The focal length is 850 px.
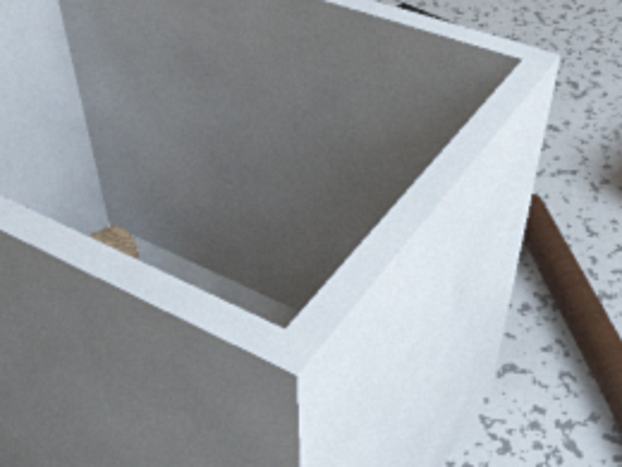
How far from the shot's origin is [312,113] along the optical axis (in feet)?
1.431

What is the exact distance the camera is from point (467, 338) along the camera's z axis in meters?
0.395

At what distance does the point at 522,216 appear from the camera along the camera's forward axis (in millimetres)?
403

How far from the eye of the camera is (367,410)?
296 mm

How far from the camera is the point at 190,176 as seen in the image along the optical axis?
0.524m
